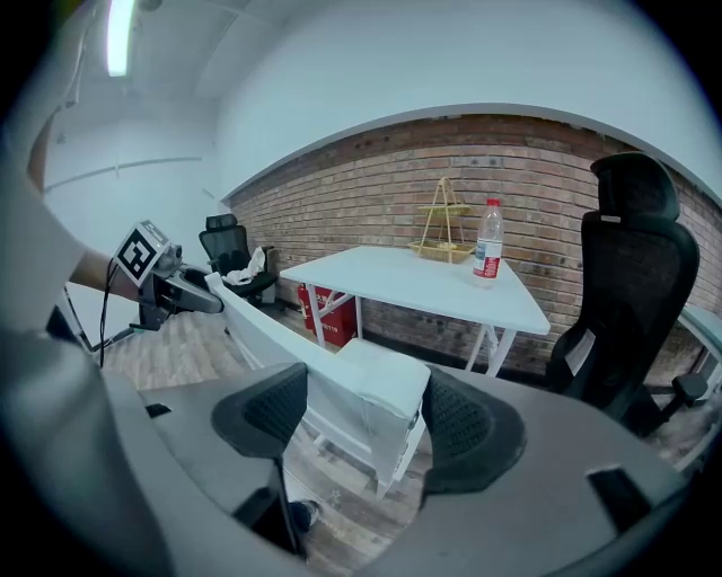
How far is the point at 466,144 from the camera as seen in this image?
587 mm

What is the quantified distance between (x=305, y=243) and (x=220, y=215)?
3.617ft

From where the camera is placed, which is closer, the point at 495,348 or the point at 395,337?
the point at 495,348

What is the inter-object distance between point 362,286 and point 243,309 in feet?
1.065

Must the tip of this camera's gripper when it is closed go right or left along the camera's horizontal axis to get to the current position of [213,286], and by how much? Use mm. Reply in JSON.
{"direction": "left", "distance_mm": 277}

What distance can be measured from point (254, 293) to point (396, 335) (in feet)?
4.151

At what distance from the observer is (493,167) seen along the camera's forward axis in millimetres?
565

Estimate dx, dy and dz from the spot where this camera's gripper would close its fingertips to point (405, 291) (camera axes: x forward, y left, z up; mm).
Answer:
(303, -113, 34)

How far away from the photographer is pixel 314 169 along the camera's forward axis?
1.076 metres

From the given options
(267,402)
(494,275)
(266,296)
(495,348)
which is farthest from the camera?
(266,296)

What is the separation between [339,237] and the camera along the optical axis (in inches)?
45.46

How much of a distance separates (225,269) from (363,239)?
1453 mm

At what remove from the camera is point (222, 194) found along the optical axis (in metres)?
1.801

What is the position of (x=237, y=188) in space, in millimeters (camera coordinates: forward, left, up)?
(1573, 1443, 1100)

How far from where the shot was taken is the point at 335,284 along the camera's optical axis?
0.474 m

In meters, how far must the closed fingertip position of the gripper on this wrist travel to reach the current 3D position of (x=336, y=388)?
0.018

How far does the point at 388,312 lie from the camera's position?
1141 mm

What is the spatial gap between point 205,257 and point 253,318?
9.620 feet

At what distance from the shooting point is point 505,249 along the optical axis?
2.153ft

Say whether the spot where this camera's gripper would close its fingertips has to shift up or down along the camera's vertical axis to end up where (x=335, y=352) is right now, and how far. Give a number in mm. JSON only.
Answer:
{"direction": "down", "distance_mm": 458}

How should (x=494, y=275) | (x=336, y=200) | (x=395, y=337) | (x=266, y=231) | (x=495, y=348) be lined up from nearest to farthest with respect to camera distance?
(x=494, y=275) → (x=495, y=348) → (x=336, y=200) → (x=395, y=337) → (x=266, y=231)

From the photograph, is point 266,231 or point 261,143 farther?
point 266,231

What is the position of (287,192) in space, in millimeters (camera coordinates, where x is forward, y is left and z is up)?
(1293, 641, 783)

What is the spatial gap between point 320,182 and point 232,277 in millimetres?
1206

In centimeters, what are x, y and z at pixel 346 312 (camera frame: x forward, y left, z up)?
(115.7, 10.5, -20.0)

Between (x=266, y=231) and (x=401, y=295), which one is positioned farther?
(x=266, y=231)

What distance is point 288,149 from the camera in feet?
3.189
